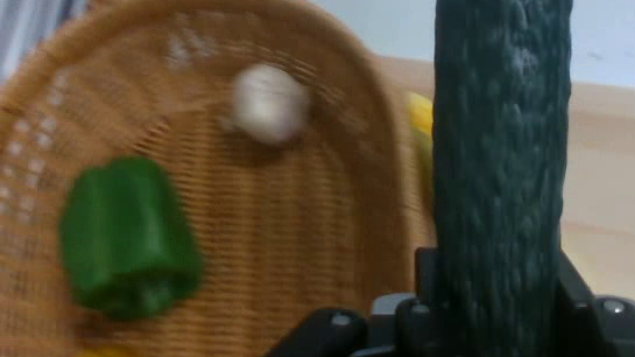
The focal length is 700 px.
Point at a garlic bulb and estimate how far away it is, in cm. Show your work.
Pixel: (270, 105)
Edge pixels: (233, 89), (306, 122)
Span in the image = √((306 - 233)² + (122 - 89)²) = 80 px
True span ≈ 4.8 cm
Distance from the camera = focal length × true span / span in the image = 700 × 4.8 / 80 = 42.0 cm
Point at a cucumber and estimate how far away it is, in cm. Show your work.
Pixel: (501, 113)
Edge pixels: (435, 135), (566, 135)
Span in the image = 566 - 435 = 131 px
True span ≈ 2.7 cm
Distance from the camera = focal length × true span / span in the image = 700 × 2.7 / 131 = 14.4 cm
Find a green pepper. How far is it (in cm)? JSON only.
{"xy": [122, 236], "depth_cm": 37.3}
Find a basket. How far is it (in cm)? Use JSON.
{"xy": [304, 231], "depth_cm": 42.5}
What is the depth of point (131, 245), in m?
0.370
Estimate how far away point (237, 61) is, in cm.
45.6
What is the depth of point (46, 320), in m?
0.417
